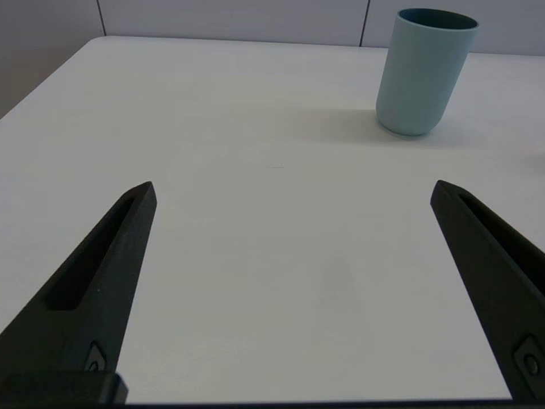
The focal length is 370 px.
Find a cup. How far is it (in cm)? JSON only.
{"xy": [433, 34], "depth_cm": 29.7}
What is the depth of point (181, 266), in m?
0.232
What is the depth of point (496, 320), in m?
0.087
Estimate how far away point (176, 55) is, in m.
0.513
